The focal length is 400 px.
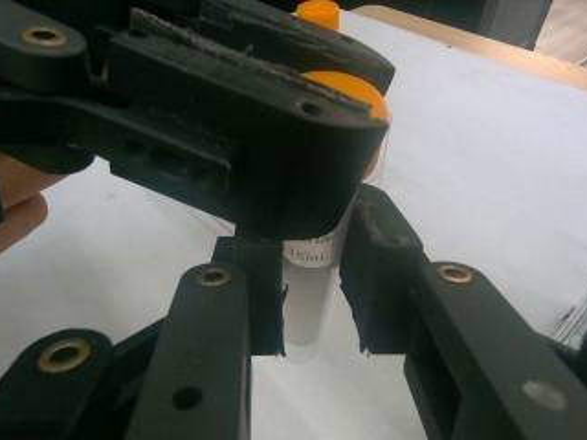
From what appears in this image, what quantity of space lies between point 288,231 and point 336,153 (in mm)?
15

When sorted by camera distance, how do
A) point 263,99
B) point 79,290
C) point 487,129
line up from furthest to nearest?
point 487,129 → point 79,290 → point 263,99

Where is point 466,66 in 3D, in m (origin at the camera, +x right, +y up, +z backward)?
(0.177, 0.156, -0.410)

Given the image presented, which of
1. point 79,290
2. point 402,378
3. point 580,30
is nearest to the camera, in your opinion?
point 402,378

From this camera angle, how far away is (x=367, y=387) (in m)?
0.18

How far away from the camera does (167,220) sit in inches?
10.27

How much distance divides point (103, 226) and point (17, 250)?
53 millimetres

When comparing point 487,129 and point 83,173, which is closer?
point 83,173

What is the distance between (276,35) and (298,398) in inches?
6.24

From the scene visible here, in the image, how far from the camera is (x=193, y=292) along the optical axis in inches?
2.78

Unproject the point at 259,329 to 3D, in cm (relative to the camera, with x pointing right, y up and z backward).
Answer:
(-0.7, -2.3, -8.3)

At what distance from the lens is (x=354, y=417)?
0.578ft

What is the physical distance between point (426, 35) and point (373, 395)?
47.6 centimetres

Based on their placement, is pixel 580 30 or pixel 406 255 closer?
pixel 406 255

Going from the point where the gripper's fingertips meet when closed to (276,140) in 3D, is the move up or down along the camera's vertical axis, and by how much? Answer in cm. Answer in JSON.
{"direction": "up", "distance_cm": 1.9}

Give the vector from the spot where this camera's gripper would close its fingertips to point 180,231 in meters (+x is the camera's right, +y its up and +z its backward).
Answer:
(-0.078, 0.001, -0.141)

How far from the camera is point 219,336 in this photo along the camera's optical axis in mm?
60

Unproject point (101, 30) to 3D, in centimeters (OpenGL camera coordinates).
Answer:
(-4.0, 3.9, -8.1)

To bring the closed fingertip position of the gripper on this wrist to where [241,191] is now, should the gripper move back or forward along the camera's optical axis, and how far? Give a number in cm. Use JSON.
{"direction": "back", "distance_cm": 5.5}

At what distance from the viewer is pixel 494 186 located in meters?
0.28

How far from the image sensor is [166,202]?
0.27m

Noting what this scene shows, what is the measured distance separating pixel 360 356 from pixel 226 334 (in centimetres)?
15.0

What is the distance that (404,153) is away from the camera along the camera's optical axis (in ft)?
1.01

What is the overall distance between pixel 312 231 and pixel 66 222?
250 millimetres

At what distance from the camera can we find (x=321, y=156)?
5.3 cm

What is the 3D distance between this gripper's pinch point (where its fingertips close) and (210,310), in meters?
0.05

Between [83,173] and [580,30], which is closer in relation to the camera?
[83,173]
